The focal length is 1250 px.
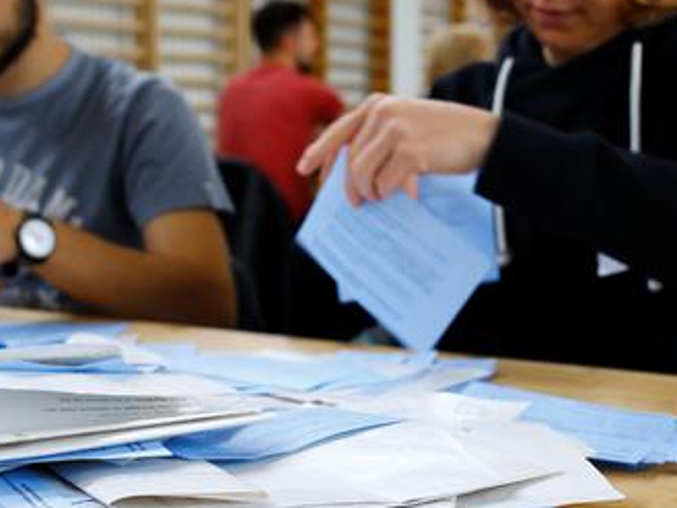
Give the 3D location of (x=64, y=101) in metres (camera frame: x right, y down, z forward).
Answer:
(-0.44, -0.24, 2.04)

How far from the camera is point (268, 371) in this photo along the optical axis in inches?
45.9

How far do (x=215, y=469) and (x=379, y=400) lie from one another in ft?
1.10

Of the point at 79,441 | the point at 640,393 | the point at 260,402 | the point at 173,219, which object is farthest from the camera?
the point at 173,219

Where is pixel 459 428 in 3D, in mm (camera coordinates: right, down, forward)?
(86, 124, 877)

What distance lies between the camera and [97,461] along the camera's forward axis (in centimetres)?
75

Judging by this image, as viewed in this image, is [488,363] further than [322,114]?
No

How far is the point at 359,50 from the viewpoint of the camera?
7.10 meters

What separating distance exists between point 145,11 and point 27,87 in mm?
3405

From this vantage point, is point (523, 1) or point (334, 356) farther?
point (523, 1)

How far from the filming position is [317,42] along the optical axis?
6.49 metres

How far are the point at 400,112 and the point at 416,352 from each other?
0.86 ft

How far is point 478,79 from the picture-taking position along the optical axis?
1775mm

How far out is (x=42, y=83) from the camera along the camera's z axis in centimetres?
208

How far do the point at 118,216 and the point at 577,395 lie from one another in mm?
1077

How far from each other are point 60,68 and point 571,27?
36.1 inches

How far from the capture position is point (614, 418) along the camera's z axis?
1.02m

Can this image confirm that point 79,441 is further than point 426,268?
No

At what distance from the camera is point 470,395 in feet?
3.57

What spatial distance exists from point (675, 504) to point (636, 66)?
2.72ft

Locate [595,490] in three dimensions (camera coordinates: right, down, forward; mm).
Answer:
(154, 142, 737)

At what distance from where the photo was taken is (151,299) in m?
1.80

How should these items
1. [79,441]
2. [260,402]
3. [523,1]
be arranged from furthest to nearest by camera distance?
[523,1], [260,402], [79,441]
